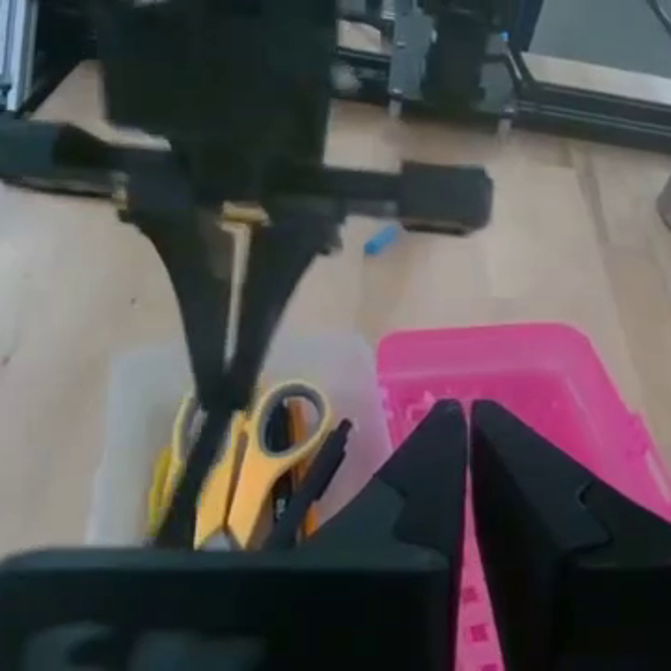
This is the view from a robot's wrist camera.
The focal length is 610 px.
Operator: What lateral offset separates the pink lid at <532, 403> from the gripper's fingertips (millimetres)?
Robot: 64 right
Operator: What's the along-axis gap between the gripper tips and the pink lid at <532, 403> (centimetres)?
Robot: 23
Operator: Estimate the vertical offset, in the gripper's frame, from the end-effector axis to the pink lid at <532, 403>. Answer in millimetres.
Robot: 112 down
